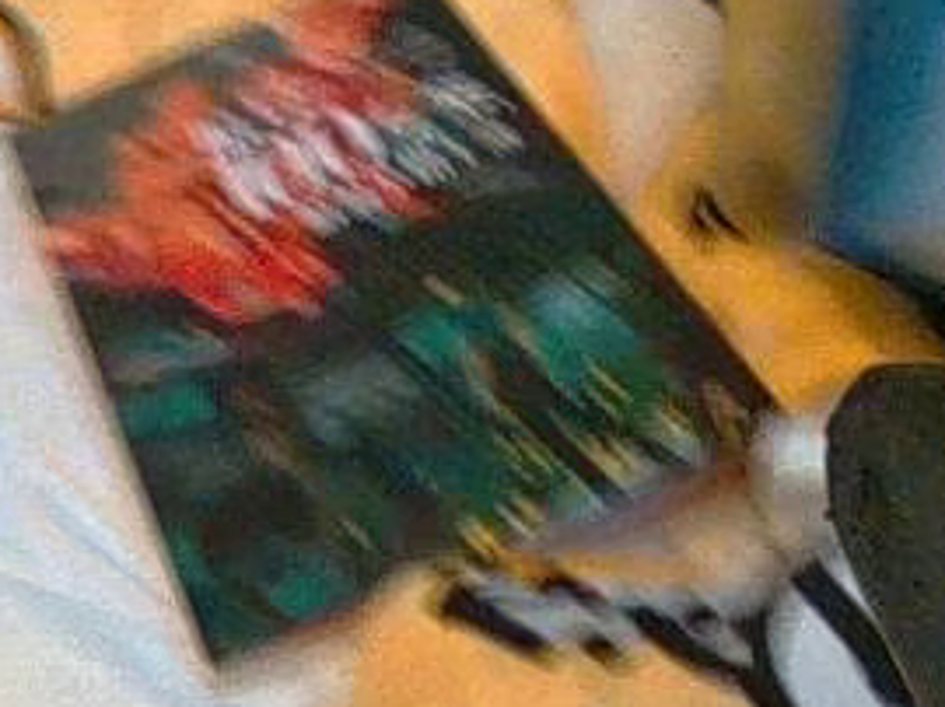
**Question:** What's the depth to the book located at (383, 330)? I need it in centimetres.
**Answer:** In camera coordinates, the book located at (383, 330) has a depth of 35.6 cm.

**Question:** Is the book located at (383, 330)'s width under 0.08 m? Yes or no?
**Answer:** no

